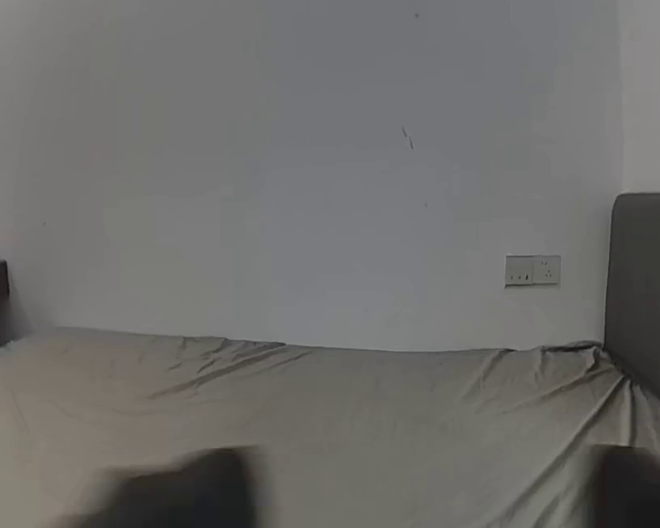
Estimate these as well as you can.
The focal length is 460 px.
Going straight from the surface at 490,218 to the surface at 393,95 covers 0.47 meters.
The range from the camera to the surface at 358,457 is 0.81 meters.
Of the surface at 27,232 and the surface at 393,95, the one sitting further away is the surface at 27,232.
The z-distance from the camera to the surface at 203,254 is 1.47 meters.
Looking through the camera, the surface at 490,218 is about 1.29 meters away.
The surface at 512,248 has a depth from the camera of 1.29 meters.
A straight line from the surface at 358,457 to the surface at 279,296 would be 0.72 meters long.
